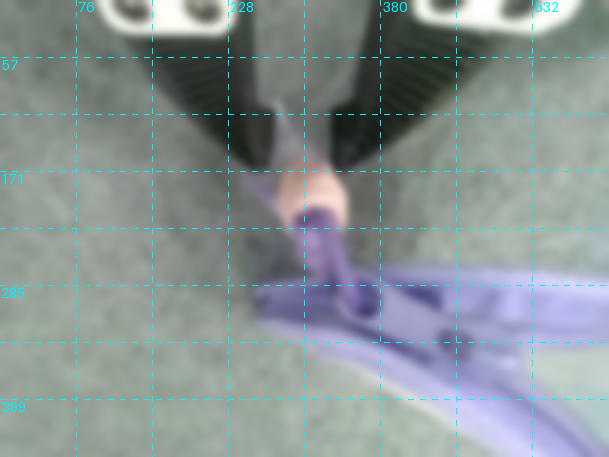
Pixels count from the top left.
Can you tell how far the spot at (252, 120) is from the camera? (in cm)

11.2 cm.

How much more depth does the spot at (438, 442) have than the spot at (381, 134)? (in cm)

21.5 cm.

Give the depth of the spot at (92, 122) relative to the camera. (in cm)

21.8 cm.

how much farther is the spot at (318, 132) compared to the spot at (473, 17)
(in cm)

15.8 cm.

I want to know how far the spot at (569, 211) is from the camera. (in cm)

26.2 cm.

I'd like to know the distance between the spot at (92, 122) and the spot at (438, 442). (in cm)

32.2 cm.

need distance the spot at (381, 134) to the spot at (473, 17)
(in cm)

4.4 cm.

